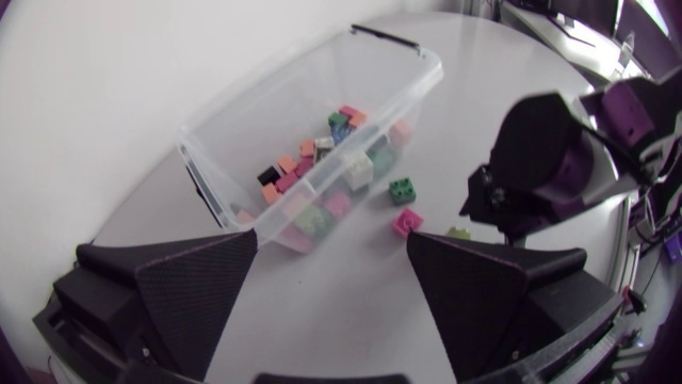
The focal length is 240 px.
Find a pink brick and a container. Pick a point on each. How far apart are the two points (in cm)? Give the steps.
Pink brick: at (408, 222), depth ≈ 30.9 cm
Container: at (368, 70), depth ≈ 33.5 cm
Difference across the image ≈ 22.4 cm
Depth difference = 33.5 − 30.9 = 2.6 cm
Straight-line distance = √(difference across the image² + depth difference²) = √(22.4² + 2.6²) = 22.6 cm
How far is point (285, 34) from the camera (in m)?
0.540
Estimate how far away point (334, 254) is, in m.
0.318
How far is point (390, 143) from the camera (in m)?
0.292
